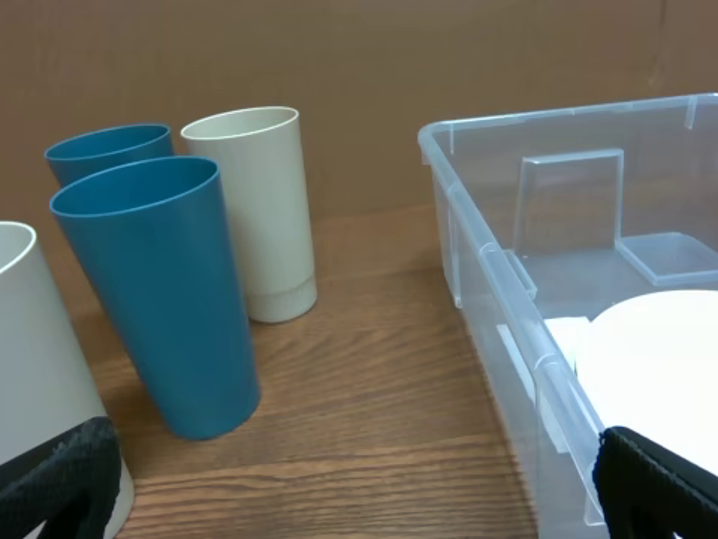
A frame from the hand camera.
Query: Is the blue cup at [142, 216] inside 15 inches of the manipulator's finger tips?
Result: Yep.
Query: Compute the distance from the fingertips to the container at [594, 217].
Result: Looks like 17.3 inches.
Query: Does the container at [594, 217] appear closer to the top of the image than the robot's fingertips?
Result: Yep.
